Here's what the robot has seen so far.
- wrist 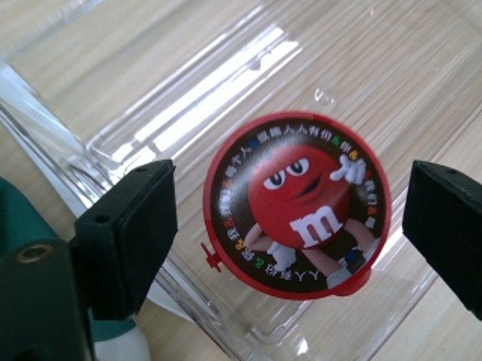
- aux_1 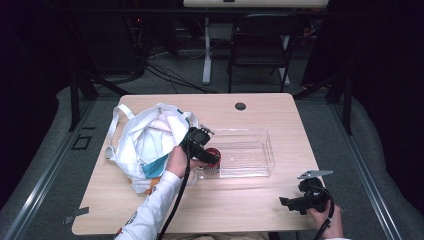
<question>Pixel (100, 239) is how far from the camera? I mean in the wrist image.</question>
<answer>7.0cm.</answer>
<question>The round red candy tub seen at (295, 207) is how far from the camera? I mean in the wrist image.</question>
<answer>10.0cm.</answer>
